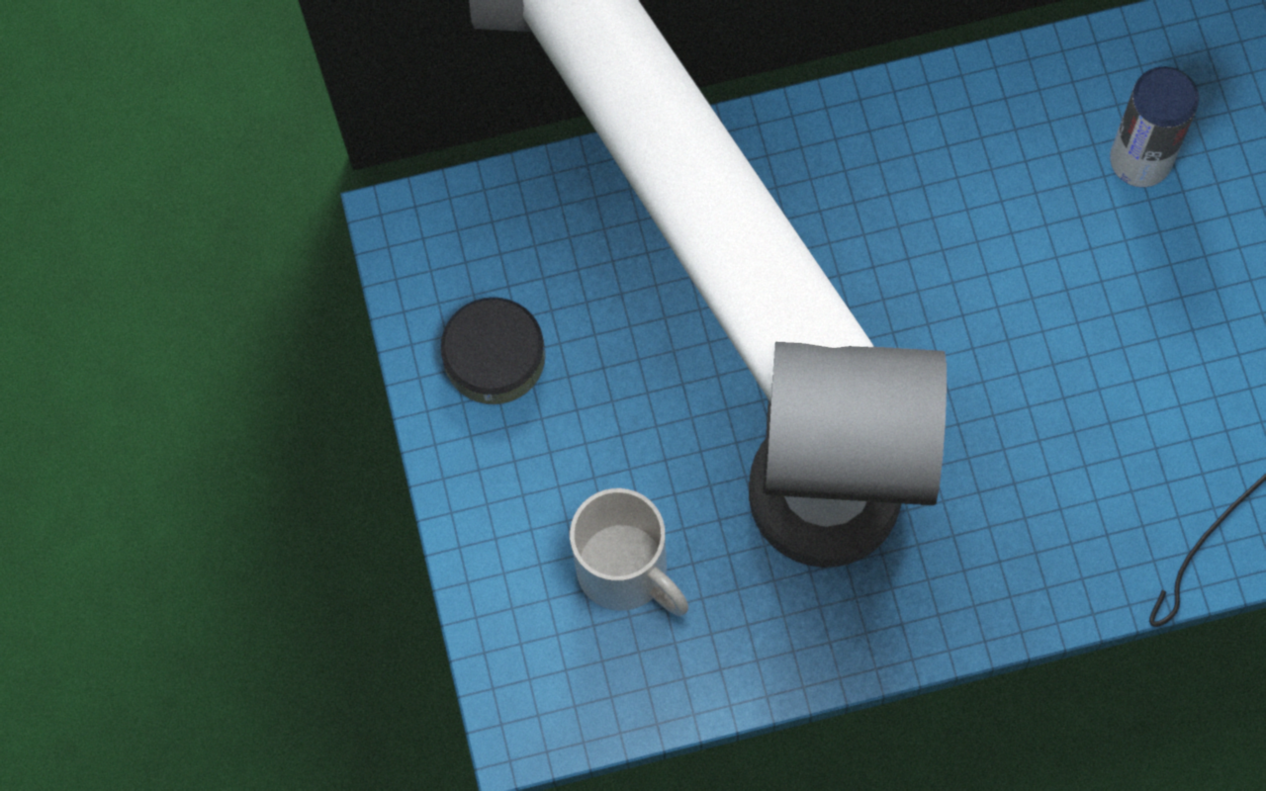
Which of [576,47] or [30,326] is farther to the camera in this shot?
[30,326]

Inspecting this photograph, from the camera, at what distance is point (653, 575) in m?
2.06

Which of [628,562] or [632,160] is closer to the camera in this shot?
[632,160]

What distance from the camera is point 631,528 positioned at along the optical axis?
2.16 meters

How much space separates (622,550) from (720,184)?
0.54 metres

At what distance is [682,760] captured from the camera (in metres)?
2.85

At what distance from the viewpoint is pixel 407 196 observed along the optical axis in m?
2.26

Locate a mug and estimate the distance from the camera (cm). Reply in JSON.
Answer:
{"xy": [623, 553], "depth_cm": 215.7}

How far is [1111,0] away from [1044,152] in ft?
3.01

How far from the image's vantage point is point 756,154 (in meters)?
2.27

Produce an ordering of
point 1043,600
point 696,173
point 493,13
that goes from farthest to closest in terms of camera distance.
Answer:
point 1043,600, point 493,13, point 696,173

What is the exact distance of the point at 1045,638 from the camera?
213.0 centimetres

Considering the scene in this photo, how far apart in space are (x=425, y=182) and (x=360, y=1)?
1.599 feet

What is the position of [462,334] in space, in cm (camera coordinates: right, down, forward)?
(-14.0, -5.0, 218.5)

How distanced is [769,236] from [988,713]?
131.1cm

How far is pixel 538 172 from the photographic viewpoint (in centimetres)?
226.6

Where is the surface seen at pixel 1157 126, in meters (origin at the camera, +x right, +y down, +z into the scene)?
(0.420, -0.216, 2.125)

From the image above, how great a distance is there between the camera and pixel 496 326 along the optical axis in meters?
2.19
